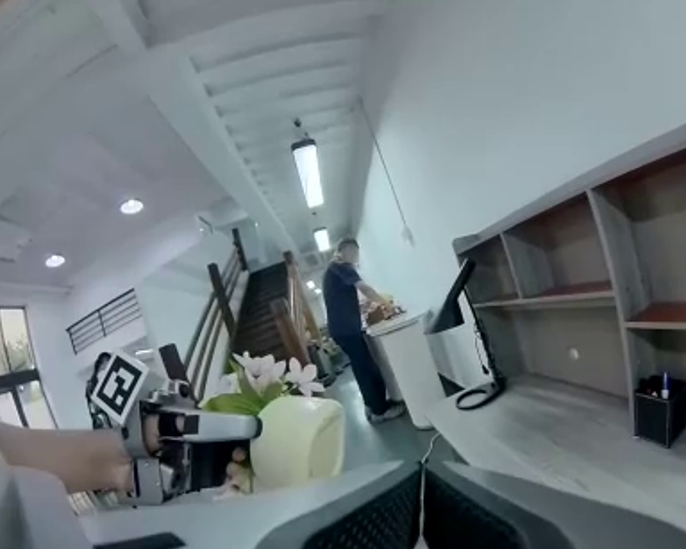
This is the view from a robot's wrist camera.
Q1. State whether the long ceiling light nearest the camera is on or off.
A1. The long ceiling light nearest the camera is on.

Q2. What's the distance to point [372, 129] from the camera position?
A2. 2.17 m.

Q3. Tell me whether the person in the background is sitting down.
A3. No, the person in the background is standing.

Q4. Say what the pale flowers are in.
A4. The pale flowers are in a cream-coloured pot.

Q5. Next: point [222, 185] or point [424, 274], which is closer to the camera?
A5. Point [424, 274].

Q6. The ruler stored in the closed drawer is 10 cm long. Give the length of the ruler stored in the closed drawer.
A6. 10 cm

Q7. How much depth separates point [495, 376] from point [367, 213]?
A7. 2.38 m.

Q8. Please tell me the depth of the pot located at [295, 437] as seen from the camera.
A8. 0.25 m.

